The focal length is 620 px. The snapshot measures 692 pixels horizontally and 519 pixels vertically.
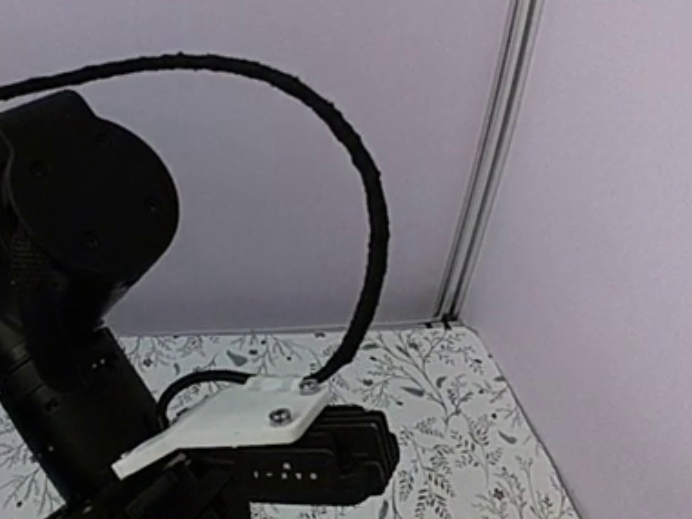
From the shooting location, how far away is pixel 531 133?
0.750 meters

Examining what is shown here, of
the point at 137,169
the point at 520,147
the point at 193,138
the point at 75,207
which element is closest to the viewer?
the point at 75,207

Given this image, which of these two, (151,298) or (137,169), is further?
(151,298)

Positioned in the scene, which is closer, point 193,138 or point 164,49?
point 164,49

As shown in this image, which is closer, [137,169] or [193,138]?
[137,169]

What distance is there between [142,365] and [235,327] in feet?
0.572

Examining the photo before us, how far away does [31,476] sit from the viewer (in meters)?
0.564

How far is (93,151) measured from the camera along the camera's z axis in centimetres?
18.0

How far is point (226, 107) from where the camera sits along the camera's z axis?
0.702m

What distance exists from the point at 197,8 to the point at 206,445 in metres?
0.562

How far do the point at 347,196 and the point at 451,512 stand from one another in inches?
16.44

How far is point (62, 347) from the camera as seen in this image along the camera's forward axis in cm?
19.8

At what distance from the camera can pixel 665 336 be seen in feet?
1.761

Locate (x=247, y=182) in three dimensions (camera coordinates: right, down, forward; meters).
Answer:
(-0.122, -0.097, 0.764)

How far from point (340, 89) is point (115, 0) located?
284mm

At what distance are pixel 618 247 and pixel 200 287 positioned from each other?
1.756 ft

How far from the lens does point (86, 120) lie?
0.182 meters

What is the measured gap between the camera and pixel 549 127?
2.330ft

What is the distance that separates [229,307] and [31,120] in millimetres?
703

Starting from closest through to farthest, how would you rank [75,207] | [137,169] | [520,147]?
1. [75,207]
2. [137,169]
3. [520,147]

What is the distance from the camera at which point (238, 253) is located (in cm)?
81.7

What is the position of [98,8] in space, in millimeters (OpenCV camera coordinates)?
(-263, -275, 595)

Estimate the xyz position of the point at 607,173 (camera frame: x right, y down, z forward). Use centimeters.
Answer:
(27.9, -9.0, 61.6)
